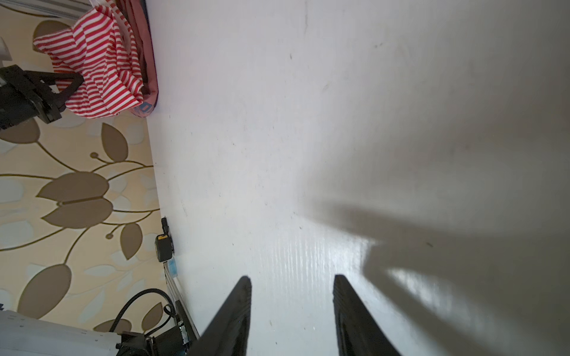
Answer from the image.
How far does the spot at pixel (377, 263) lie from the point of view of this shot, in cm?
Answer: roughly 9 cm
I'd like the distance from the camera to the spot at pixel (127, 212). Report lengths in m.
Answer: roughly 0.65 m
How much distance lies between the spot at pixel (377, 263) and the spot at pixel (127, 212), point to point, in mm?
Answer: roughly 802 mm
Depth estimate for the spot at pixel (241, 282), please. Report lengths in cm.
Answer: roughly 8 cm
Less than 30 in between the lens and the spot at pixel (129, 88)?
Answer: yes
